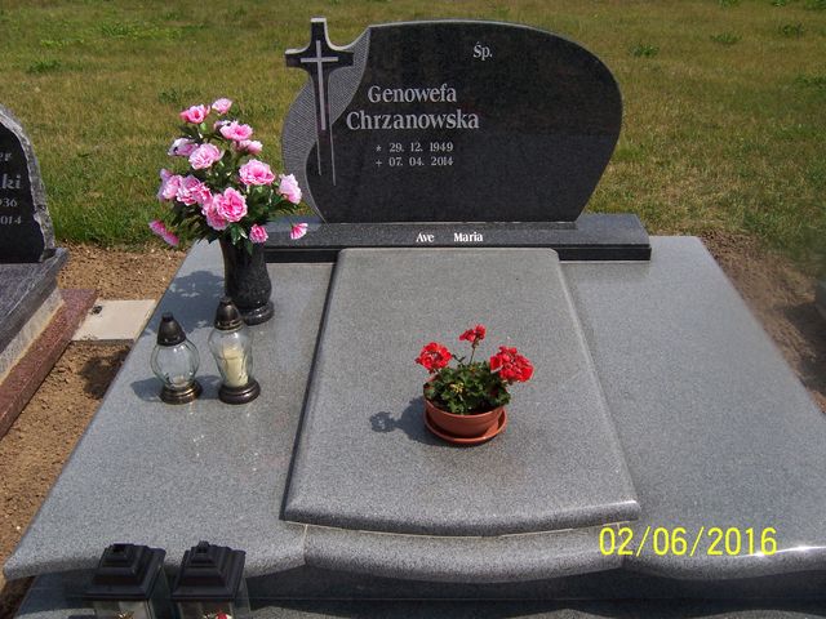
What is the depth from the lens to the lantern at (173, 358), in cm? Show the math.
Opposite edges: (170, 312), (179, 404)
Actual span parallel to the image plane: about 22.7 cm
Span in the image = sqrt((179 - 170)^2 + (404 - 312)^2) = 92 px
Focal length: about 790 px
Distance from the camera = focal length * actual span / span in the image = 790 * 22.7 / 92 = 194.9 cm
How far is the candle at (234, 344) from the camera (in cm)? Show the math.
Opposite edges: (221, 300), (241, 404)
Actual span parallel to the image plane: about 24.2 cm
Span in the image = sqrt((241 - 221)^2 + (404 - 300)^2) = 106 px
Distance from the camera = focal length * actual span / span in the image = 790 * 24.2 / 106 = 180.4 cm
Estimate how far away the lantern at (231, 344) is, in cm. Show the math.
Opposite edges: (224, 297), (243, 404)
Actual span parallel to the image plane: about 24.6 cm
Span in the image = sqrt((243 - 224)^2 + (404 - 297)^2) = 109 px
Distance from the camera = focal length * actual span / span in the image = 790 * 24.6 / 109 = 178.3 cm
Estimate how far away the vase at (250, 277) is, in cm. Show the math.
Opposite edges: (242, 246), (250, 326)
Actual span parallel to the image plane: about 21.3 cm
Span in the image = sqrt((250 - 242)^2 + (326 - 246)^2) = 80 px
Distance from the camera = focal length * actual span / span in the image = 790 * 21.3 / 80 = 210.3 cm
